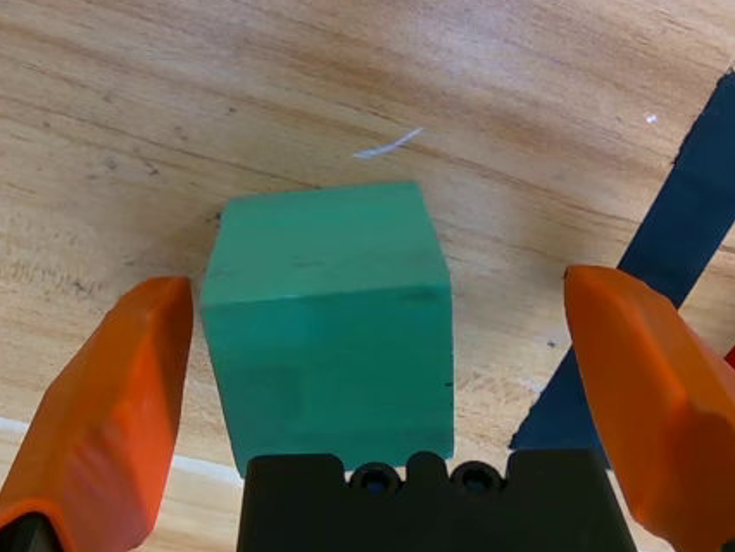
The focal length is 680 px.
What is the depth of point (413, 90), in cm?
13.2
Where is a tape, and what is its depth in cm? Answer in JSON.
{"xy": [684, 219], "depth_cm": 14.7}
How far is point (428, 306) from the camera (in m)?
0.108
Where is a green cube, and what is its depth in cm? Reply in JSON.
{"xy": [330, 319], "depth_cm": 10.8}
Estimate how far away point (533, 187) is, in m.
0.143
